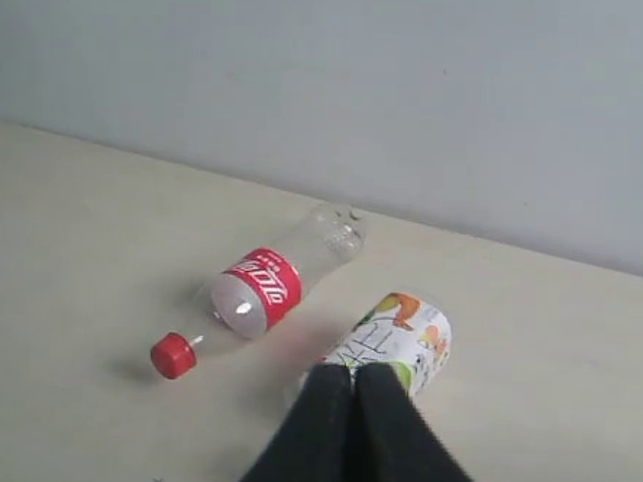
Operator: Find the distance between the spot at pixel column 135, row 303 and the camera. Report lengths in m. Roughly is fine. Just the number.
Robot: 0.65
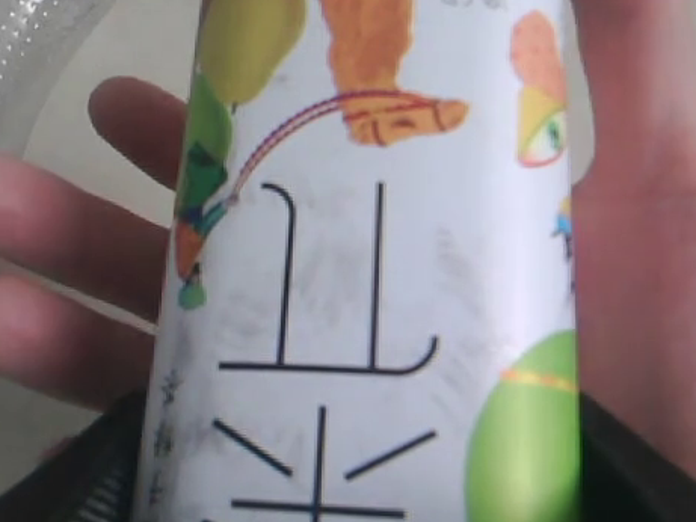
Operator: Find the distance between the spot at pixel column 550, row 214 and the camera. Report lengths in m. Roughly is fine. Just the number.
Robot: 0.10
